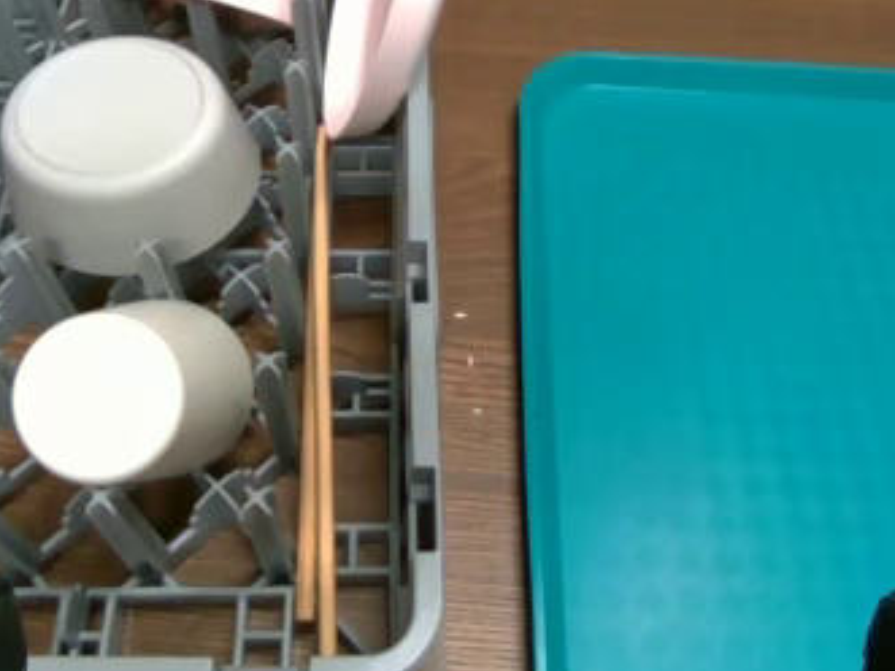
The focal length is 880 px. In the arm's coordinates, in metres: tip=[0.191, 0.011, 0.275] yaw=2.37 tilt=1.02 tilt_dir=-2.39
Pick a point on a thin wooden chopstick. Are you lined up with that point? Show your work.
Thin wooden chopstick: at (323, 147)
Going straight down, the gripper lands: below the picture
Error right in the picture ≈ -0.046 m
Error up in the picture ≈ 0.280 m
Picture right, in the arm's axes = (cos(yaw), sin(yaw)) = (cos(2.37), sin(2.37)) = (-0.717, 0.697)
Picture up, in the arm's axes = (-sin(yaw), cos(yaw)) = (-0.697, -0.717)
Move = error right × picture right + error up × picture up = -0.046 × (-0.717, 0.697) + 0.280 × (-0.697, -0.717) = (-0.162, -0.233) m
Goal = tip + move = (0.191, 0.011) + (-0.162, -0.233) = (0.029, -0.222) m
Distance to move = √((-0.162)² + (-0.233)²) = 0.284 m
Lined up (within 0.02 m)? 0.284 ≥ 0.02, so no
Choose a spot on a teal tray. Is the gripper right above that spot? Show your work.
Teal tray: at (834, 418)
Going straight down, the gripper lands: below the picture
Error right in the picture ≈ 0.210 m
Error up in the picture ≈ 0.167 m
Picture right, in the arm's axes = (cos(yaw), sin(yaw)) = (cos(2.37), sin(2.37)) = (-0.717, 0.697)
Picture up, in the arm's axes = (-sin(yaw), cos(yaw)) = (-0.697, -0.717)
Move = error right × picture right + error up × picture up = 0.210 × (-0.717, 0.697) + 0.167 × (-0.697, -0.717) = (-0.267, 0.027) m
Goal = tip + move = (0.191, 0.011) + (-0.267, 0.027) = (-0.076, 0.038) m
Distance to move = √((-0.267)² + 0.027²) = 0.268 m
Lined up (within 0.02 m)? 0.268 ≥ 0.02, so no
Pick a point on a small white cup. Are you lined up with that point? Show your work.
Small white cup: at (136, 374)
Going straight down, the gripper lands: below the picture
Error right in the picture ≈ -0.092 m
Error up in the picture ≈ 0.116 m
Picture right, in the arm's axes = (cos(yaw), sin(yaw)) = (cos(2.37), sin(2.37)) = (-0.717, 0.697)
Picture up, in the arm's axes = (-sin(yaw), cos(yaw)) = (-0.697, -0.717)
Move = error right × picture right + error up × picture up = -0.092 × (-0.717, 0.697) + 0.116 × (-0.697, -0.717) = (-0.015, -0.147) m
Goal = tip + move = (0.191, 0.011) + (-0.015, -0.147) = (0.176, -0.136) m
Distance to move = √((-0.015)² + (-0.147)²) = 0.148 m
Lined up (within 0.02 m)? 0.148 ≥ 0.02, so no
